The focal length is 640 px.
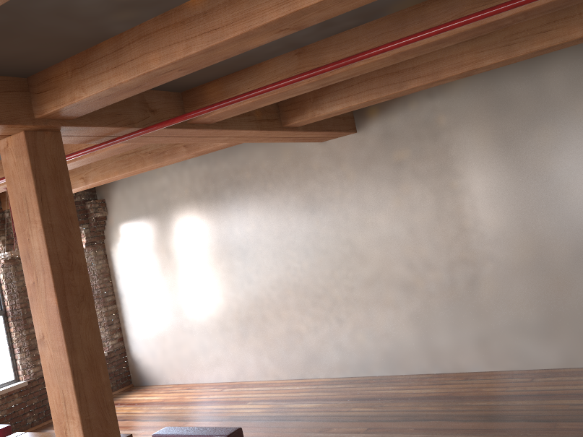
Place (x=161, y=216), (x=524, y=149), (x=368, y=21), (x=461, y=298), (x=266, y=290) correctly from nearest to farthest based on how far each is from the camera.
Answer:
(x=368, y=21) → (x=524, y=149) → (x=461, y=298) → (x=266, y=290) → (x=161, y=216)

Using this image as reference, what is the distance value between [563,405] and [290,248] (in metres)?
3.98

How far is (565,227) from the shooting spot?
6.85 metres

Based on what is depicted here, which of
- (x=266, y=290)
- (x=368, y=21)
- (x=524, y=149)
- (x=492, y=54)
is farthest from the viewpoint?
(x=266, y=290)

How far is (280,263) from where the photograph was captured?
8.82m

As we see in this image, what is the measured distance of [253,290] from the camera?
29.9ft

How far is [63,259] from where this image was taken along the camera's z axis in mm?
4210

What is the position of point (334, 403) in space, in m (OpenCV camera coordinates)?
(0.50, 2.13, 7.41)

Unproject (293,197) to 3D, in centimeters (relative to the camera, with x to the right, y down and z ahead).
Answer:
(3, -28, 860)

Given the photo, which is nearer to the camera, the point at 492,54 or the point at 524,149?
the point at 492,54

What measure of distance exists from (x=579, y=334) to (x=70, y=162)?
5543mm

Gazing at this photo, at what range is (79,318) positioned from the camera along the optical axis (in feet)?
13.9

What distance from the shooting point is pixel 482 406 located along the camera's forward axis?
633 centimetres

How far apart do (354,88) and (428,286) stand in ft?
9.33

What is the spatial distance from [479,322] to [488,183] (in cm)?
161

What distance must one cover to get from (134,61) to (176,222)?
632 centimetres

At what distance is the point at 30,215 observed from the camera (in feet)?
13.7

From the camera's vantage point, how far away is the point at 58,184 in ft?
14.0

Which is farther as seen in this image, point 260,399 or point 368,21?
point 260,399

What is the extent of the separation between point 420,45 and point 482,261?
150 inches

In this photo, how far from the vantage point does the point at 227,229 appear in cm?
924

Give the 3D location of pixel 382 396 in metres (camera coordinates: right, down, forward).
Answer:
(1.03, 2.02, 7.29)

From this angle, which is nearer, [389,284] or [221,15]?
[221,15]
